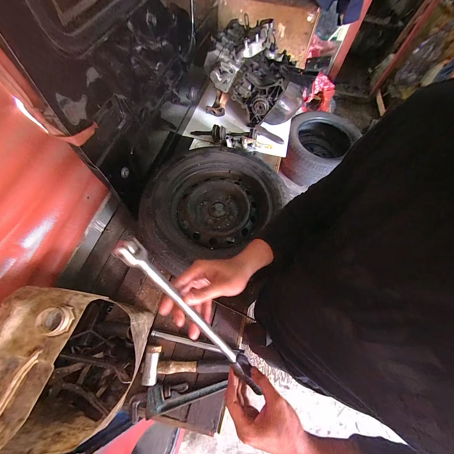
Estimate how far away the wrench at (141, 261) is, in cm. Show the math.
Edge pixels: (115, 245), (260, 389)
True size across the line of sight ≈ 29.7 cm
Size in pixels = √((260 − 115)² + (389 − 245)²) = 204 px
Focal length ≈ 190 px
Depth = focal length × true size ÷ size in pixels = 190 × 29.7 ÷ 204 = 27.7 cm
